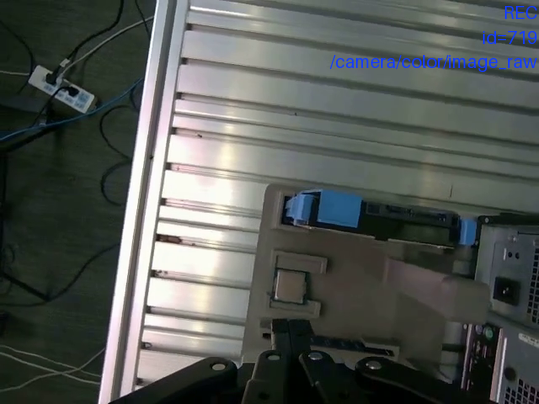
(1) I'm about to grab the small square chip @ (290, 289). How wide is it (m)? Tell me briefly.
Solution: Looks like 0.033 meters.
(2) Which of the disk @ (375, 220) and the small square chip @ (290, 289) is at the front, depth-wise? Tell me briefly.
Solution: Should be the disk.
